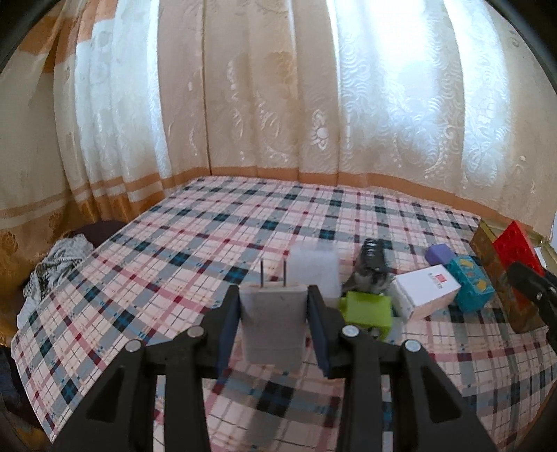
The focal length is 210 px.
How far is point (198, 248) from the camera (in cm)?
27.0
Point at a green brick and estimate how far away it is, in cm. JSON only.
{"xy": [367, 308], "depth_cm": 14.6}
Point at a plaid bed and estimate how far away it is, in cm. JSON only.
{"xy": [209, 243], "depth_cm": 27.7}
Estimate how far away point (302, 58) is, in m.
0.29
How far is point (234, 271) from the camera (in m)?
0.23
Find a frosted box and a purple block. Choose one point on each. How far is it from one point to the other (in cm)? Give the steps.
Frosted box: at (315, 269), depth: about 19.5 cm
Purple block: at (439, 252), depth: about 21.0 cm
Gap across the image: about 17.3 cm
Depth gap = 21.0 - 19.5 = 1.5 cm
Total distance = sqrt(gap across the image^2 + depth gap^2) = sqrt(17.3^2 + 1.5^2) = 17.4 cm
